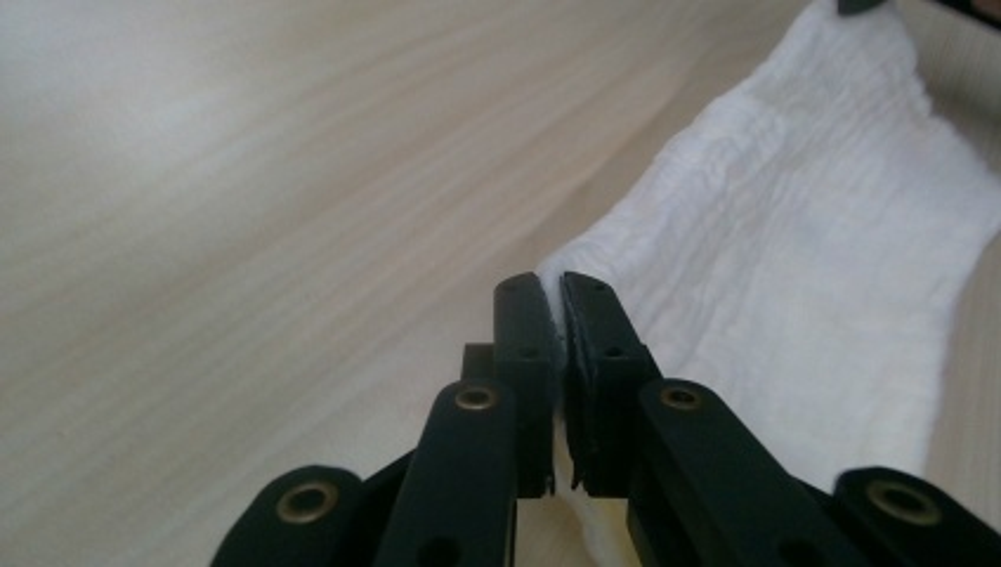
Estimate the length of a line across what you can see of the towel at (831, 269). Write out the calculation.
Actual span ≈ 13.2 cm
Edge pixels: (692, 125), (938, 379)
Span in the image = sqrt((938 - 692)^2 + (379 - 125)^2) = 354 px
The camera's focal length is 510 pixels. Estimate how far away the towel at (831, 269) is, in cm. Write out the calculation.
Distance from the camera = focal length * actual span / span in the image = 510 * 13.2 / 354 = 19.0 cm
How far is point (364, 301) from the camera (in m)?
0.164
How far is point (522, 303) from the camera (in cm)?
9.7
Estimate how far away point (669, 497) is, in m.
0.060
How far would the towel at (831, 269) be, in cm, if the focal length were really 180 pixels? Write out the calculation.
Distance from the camera = focal length * actual span / span in the image = 180 * 13.2 / 354 = 6.7 cm
